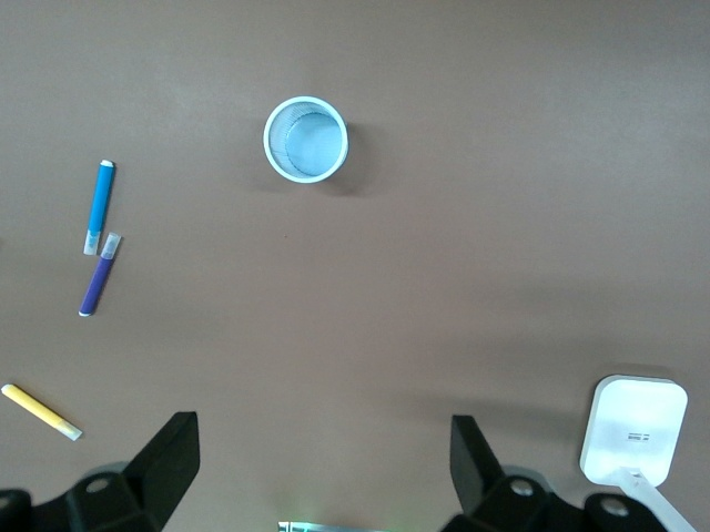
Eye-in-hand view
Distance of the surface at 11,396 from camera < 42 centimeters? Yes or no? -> No.
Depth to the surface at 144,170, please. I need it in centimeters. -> 57.4
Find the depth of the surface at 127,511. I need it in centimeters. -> 9.8
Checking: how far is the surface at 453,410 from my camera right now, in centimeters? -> 62.6
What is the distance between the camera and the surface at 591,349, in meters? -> 0.595
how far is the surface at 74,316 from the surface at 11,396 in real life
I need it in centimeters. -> 16.7
